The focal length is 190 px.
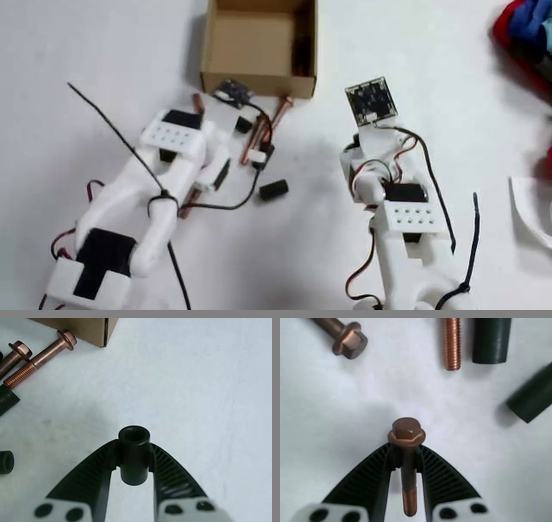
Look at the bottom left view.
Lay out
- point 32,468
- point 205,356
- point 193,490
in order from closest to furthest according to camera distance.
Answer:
point 193,490 → point 32,468 → point 205,356

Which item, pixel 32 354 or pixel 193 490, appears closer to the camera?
pixel 193 490

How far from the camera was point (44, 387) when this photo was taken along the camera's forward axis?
0.18 meters

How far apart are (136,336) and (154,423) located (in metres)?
0.10

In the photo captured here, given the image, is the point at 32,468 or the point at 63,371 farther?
the point at 63,371

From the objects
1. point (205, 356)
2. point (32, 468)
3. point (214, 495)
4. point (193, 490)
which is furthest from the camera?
point (205, 356)

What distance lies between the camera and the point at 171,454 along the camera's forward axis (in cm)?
19.2

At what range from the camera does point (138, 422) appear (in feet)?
0.63

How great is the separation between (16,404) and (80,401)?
5.5cm

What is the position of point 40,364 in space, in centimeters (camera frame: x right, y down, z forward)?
(-9.3, -5.2, 18.0)

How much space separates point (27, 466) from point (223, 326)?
0.906ft

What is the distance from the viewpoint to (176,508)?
75 millimetres

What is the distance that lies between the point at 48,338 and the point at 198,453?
0.19 meters

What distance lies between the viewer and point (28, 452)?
0.544 ft

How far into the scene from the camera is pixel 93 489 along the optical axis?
86 millimetres

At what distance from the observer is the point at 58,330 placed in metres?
0.18

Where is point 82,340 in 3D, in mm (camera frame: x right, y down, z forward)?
(-61, -85, 204)

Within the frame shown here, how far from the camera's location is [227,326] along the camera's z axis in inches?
9.96

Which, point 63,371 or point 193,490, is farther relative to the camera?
point 63,371

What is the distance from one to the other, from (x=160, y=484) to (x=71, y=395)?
0.13m

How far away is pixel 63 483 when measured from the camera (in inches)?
3.52

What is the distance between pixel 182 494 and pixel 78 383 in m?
0.15

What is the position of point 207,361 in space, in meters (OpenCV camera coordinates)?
(0.081, -0.071, 0.232)
